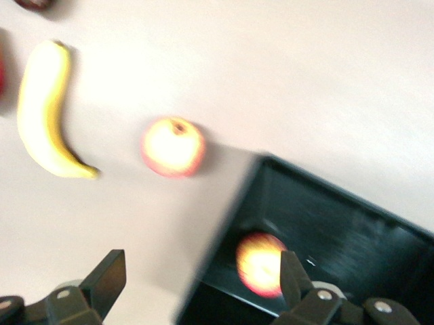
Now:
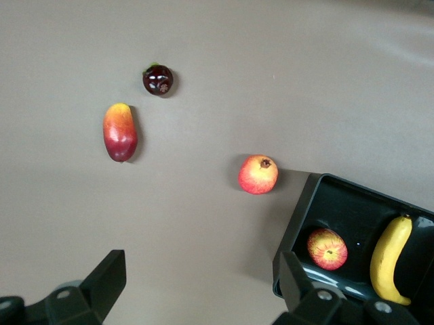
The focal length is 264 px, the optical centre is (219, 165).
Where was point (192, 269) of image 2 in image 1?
[84, 272]
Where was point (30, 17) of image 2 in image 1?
out of view
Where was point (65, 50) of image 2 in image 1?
out of view
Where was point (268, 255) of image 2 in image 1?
[188, 264]
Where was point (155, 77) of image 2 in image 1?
out of view
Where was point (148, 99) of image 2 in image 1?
[24, 20]
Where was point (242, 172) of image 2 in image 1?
[144, 140]
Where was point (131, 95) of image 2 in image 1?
out of view
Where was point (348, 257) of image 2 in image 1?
hidden
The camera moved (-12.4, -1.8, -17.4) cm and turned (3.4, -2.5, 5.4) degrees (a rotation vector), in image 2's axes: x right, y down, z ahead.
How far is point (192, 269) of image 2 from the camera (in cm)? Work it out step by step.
In image 1: (84, 272)
Lens distortion: small
With the camera's turn undone = (84, 272) rotated by (-3.4, 2.5, -5.4) degrees = (106, 300)
Parallax in x = 106 - 192 = -86 px
Pixels from centre = 106 - 219 = -113 px
Depth = (focal length * move right - pixels from centre * move ahead) / parallax = (264 * (-12.4) - (-113) * (-17.4)) / (-86) = (-3273.6 - 1966.2) / (-86) = -5239.8 / (-86) = 60.9 cm
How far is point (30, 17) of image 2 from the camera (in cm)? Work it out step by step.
In image 1: out of view, so can't triangulate
Estimated depth: about 57.4 cm
